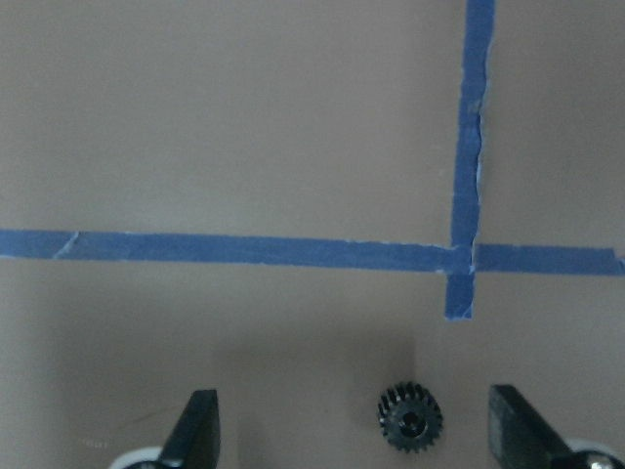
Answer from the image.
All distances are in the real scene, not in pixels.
Prompt: Tell me the distance between the spot at pixel (373, 291) and the spot at pixel (591, 53). A rough figure will do.
Response: 11 centimetres

Prompt: How far from the spot at pixel (97, 290) is the spot at pixel (133, 148)? A rough figure will do.
Response: 5 centimetres

Prompt: What depth does the camera see the spot at pixel (133, 148) at? A rough figure will do.
Response: 16 centimetres

Prompt: What's the z-distance of the spot at pixel (97, 290) from the camera? A rough figure will do.
Response: 16 centimetres

Prompt: distance camera the spot at pixel (23, 442)
A rough figure will do.
Response: 17 centimetres

Prompt: Give me the direct distance from the spot at pixel (362, 427) to the spot at pixel (23, 442). A rough figure will do.
Response: 12 centimetres

Prompt: How far off is the spot at pixel (582, 407) from whoever took this picture? A rough figure will do.
Response: 17 centimetres

